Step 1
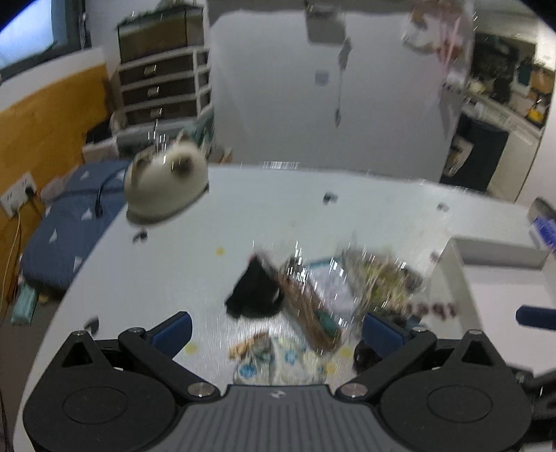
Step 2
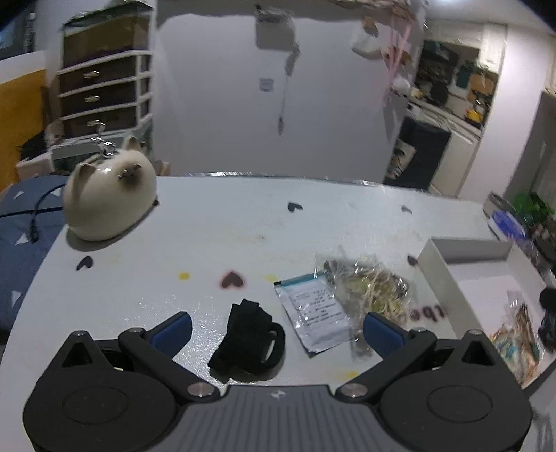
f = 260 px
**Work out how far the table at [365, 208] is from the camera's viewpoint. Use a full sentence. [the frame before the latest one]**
In camera coordinates, the table at [365, 208] has a depth of 46.3cm.

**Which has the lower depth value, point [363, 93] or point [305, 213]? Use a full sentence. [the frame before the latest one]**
Checking point [363, 93] against point [305, 213], the one with less depth is point [305, 213].

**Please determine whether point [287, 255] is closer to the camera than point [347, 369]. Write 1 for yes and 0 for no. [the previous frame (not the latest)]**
0

